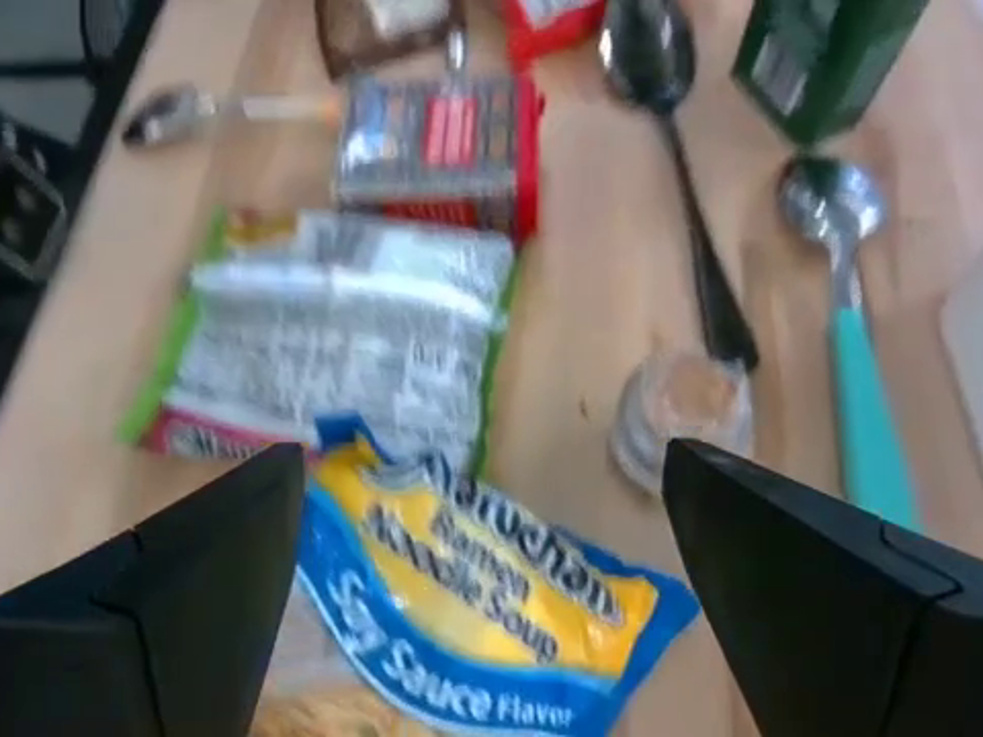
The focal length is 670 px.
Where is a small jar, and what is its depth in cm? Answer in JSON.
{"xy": [682, 400], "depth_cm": 19.8}
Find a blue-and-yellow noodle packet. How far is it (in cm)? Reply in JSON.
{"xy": [506, 631], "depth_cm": 18.6}
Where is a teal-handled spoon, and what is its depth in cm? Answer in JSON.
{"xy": [830, 195], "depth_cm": 27.4}
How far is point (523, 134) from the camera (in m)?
0.26
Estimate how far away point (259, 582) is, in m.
0.09
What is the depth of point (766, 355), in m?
0.26
